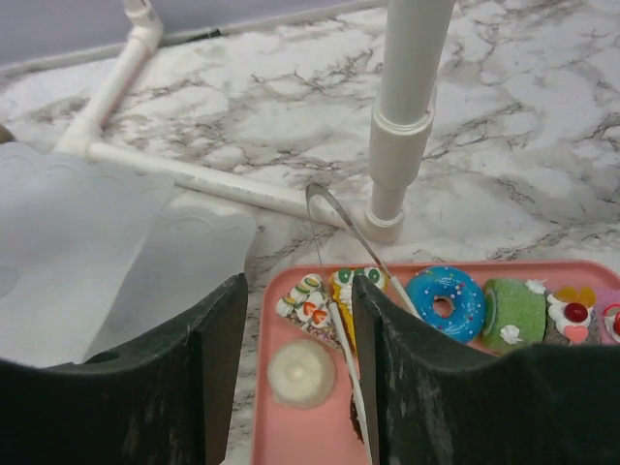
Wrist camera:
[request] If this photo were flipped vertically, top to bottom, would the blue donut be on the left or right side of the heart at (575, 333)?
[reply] left
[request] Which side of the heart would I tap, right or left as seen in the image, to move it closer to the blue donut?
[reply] right
